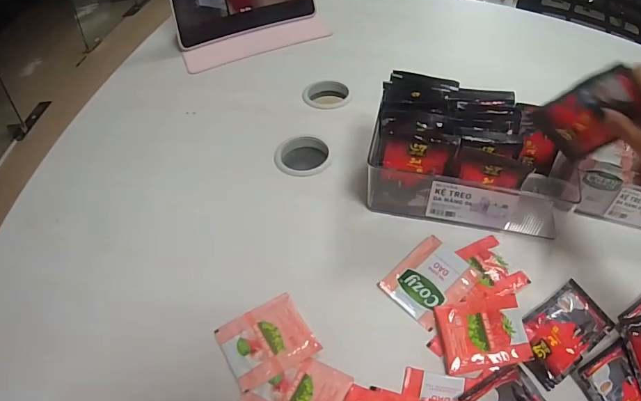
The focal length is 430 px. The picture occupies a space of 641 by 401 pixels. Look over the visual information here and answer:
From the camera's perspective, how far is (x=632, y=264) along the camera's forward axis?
0.36 m

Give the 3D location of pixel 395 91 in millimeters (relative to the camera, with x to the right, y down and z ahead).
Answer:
(72, -110, 416)

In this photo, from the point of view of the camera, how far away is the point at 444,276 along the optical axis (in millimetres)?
370

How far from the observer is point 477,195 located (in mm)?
381

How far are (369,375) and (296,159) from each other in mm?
264

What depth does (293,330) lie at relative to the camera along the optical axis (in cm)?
34.8

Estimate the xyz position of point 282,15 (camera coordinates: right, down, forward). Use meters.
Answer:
(-0.077, -0.326, 0.703)

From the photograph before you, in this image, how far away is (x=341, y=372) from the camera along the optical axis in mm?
327

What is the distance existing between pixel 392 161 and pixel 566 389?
258mm

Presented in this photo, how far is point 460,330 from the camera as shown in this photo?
33.3 cm

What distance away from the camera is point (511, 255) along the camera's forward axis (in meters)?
0.39

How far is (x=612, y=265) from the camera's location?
36.7 centimetres

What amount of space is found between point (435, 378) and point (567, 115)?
0.805 feet

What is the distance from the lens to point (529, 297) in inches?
13.74

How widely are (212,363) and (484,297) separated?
247mm

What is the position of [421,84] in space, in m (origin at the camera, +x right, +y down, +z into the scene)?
(0.097, -0.119, 0.411)
